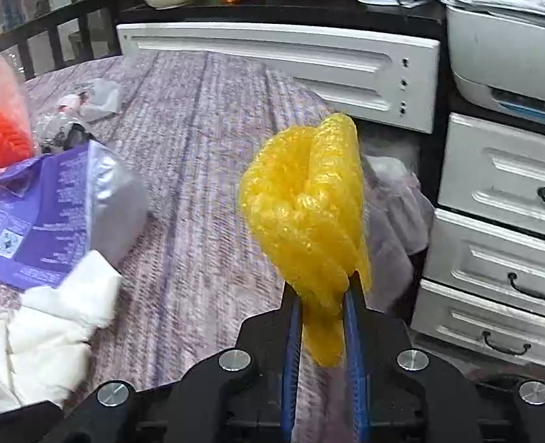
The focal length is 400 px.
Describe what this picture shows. A black gripper holds a crumpled yellow item over a grey, textured surface, with purple packaging and a white crumpled item on the left and white drawers on the right.
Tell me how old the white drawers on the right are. Can't tell from the photo
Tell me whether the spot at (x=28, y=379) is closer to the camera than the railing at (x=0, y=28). yes
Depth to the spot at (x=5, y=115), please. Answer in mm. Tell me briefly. Around 265 millimeters.
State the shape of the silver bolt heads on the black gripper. Round
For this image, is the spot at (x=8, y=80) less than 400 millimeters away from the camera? yes
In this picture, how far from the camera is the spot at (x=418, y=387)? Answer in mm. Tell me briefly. Somewhere near 69 millimeters.
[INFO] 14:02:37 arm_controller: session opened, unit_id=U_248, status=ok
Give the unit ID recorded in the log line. The unit ID in the log line is U_248.
